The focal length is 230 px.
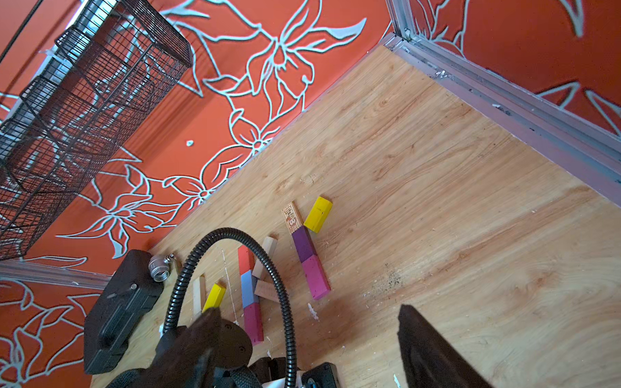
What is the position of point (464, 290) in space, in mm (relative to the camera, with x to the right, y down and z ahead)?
(187, 109, 283)

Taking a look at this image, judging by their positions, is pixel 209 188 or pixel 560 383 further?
pixel 209 188

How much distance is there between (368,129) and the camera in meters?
0.462

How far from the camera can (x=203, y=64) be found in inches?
19.57

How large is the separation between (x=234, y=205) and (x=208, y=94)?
0.262m

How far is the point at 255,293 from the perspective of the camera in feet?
1.447

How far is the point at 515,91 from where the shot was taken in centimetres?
37.8

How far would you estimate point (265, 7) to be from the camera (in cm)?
46.5

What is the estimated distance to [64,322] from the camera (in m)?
0.719

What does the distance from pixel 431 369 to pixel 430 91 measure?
0.450 m

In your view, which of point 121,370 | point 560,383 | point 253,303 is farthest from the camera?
point 121,370

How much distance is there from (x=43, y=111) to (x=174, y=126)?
0.702ft

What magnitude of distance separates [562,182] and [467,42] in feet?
0.947

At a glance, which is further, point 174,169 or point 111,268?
point 111,268

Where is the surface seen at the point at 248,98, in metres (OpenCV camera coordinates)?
(-0.155, -0.225, 0.576)

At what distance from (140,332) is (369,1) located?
3.145 ft

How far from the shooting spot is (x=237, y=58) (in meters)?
0.510

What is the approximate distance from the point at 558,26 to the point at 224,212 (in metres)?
0.681

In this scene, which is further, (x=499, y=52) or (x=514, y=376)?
(x=499, y=52)

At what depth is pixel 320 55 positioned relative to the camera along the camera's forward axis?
0.559m

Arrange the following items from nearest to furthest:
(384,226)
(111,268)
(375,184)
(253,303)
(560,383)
(560,383) → (384,226) → (375,184) → (253,303) → (111,268)

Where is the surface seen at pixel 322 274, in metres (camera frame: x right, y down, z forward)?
(0.019, 0.123, 0.383)

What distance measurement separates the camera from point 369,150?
0.441 meters
